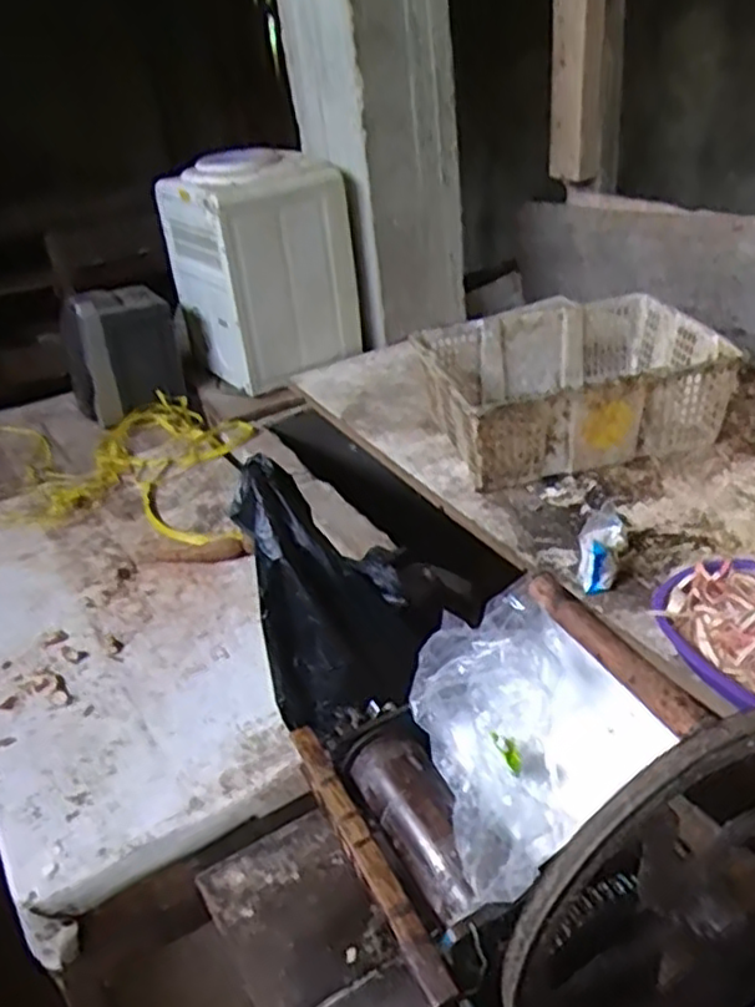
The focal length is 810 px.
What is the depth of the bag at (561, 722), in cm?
55.1
